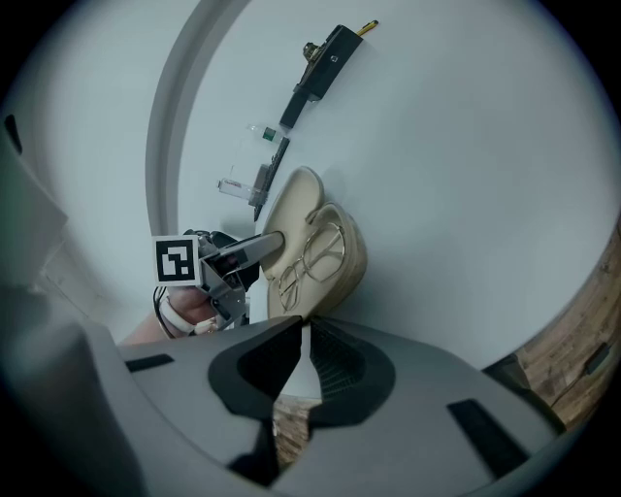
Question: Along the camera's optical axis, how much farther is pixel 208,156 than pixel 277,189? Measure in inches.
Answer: 9.0

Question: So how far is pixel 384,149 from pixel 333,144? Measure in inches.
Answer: 4.6

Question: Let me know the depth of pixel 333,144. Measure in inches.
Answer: 7.6

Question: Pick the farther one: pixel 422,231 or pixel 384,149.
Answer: pixel 384,149

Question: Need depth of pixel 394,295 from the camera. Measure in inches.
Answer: 3.1

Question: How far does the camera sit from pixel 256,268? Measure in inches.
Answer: 10.4

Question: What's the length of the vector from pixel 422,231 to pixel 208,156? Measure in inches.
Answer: 41.8

